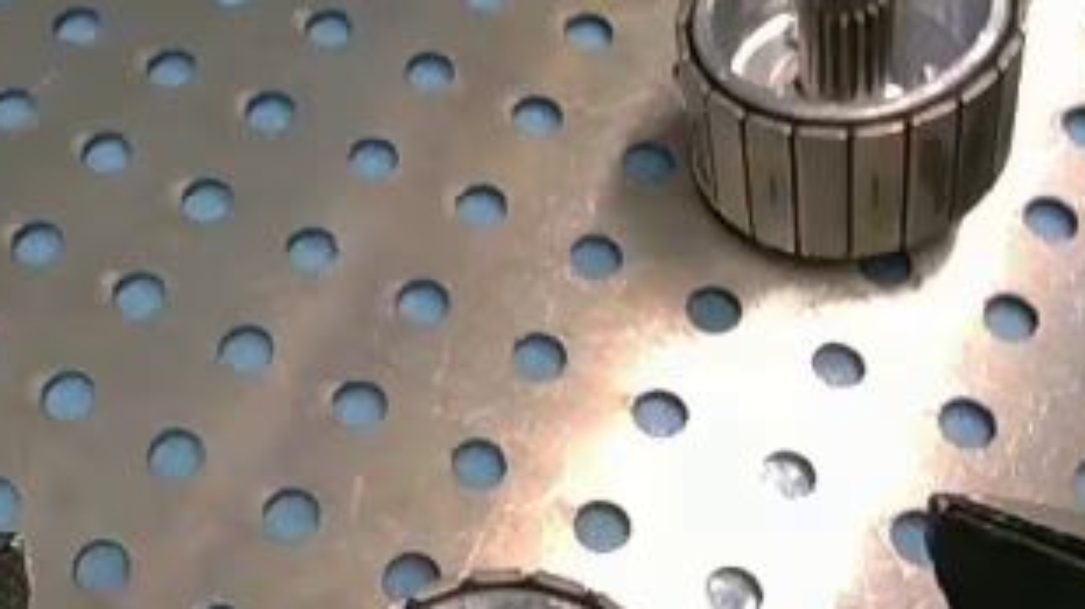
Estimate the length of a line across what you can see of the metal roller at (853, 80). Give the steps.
Physical size ≈ 3.6 cm
Edges: (677, 80), (1016, 80)
Size in pixels = 1016 - 677 = 339 px
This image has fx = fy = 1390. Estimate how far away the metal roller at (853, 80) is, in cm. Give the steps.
Depth = focal length * physical size / size in pixels = 1390 * 3.6 / 339 = 14.8 cm
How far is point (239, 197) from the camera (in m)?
0.175
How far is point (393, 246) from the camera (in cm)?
17.0
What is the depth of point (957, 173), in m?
0.152
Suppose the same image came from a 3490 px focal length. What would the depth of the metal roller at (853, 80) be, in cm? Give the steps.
Depth = focal length * physical size / size in pixels = 3490 * 3.6 / 339 = 37.1 cm
